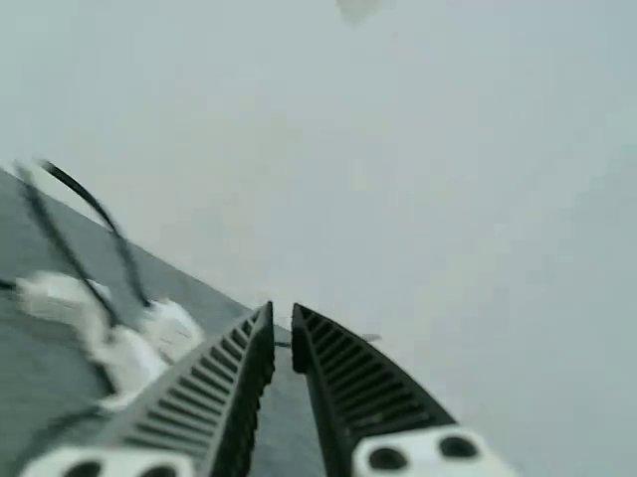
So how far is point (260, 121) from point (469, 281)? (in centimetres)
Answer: 34.7 cm
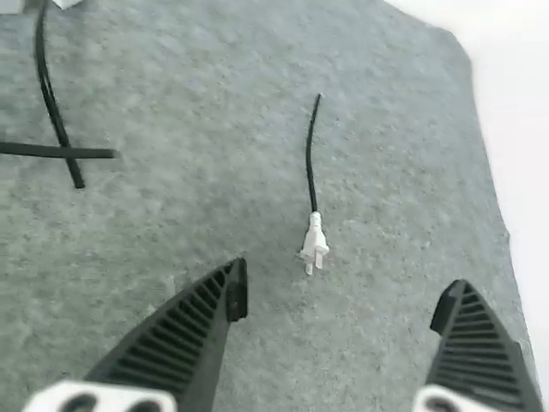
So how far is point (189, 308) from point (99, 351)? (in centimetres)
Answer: 15.2 cm
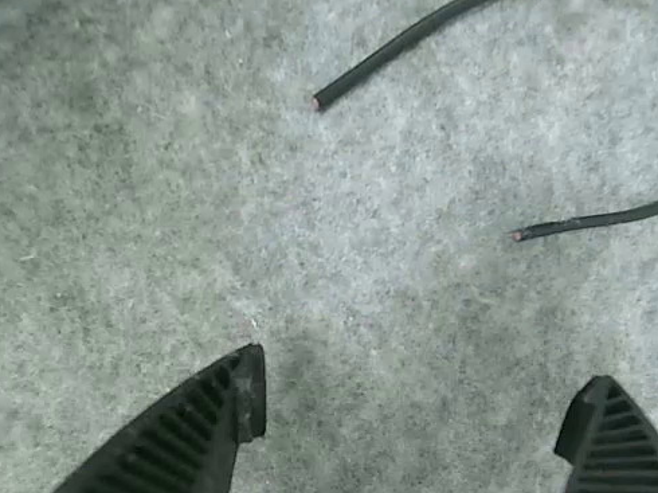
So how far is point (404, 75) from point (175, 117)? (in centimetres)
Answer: 6.1 cm
